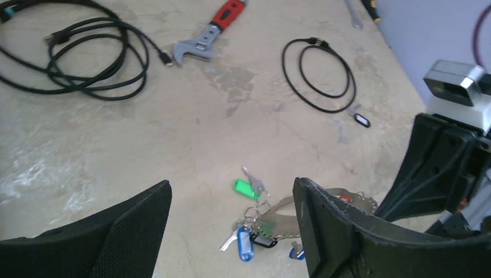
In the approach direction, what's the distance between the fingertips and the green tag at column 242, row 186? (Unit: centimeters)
12.9 cm
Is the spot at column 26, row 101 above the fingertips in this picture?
yes
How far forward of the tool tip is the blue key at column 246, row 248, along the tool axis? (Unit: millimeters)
45 mm
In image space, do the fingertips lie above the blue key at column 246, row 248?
yes
